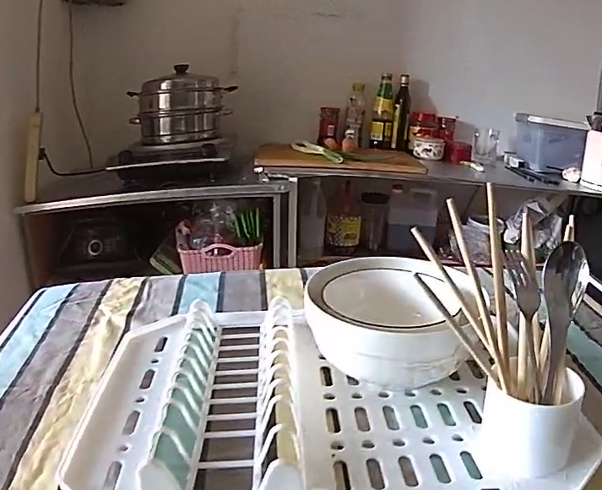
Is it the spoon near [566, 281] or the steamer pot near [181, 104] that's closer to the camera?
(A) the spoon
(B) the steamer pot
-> (A)
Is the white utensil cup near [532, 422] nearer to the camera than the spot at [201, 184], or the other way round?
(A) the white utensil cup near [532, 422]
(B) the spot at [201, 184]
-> (A)
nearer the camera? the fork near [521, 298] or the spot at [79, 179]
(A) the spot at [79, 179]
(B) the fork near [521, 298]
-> (B)
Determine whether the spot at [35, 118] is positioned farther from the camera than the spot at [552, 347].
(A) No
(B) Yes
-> (B)
